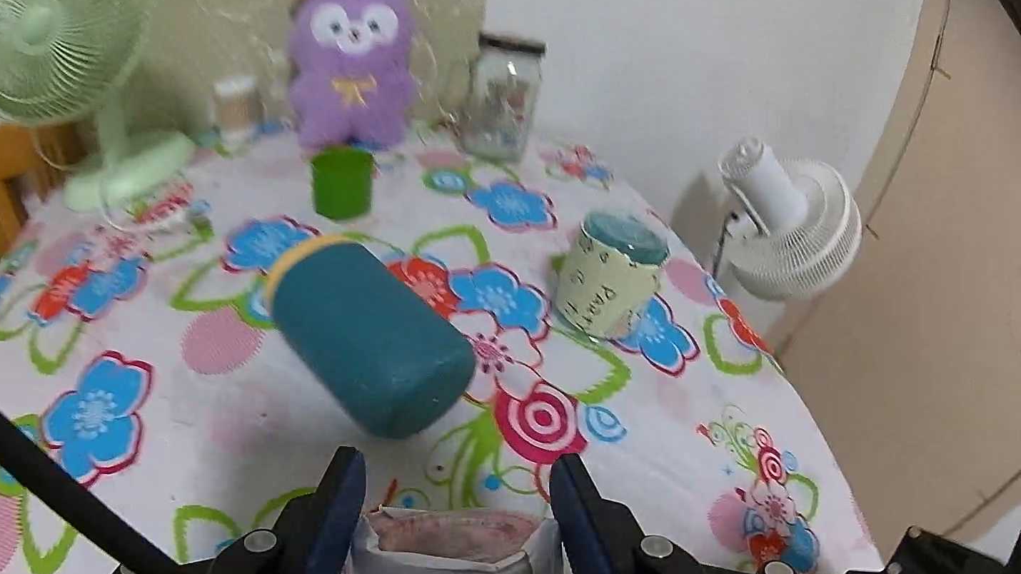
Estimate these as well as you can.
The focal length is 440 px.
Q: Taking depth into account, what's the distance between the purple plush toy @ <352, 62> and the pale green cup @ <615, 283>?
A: About 35.2 centimetres.
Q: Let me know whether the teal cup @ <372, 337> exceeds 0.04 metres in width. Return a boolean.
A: True
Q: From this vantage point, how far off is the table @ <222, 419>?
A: 20.8 centimetres.
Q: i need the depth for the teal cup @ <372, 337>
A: Roughly 19.4 centimetres.
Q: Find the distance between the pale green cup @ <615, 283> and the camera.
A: The pale green cup @ <615, 283> sits about 24.8 centimetres away.
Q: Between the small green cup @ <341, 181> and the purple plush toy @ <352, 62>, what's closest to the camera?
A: The small green cup is in front.
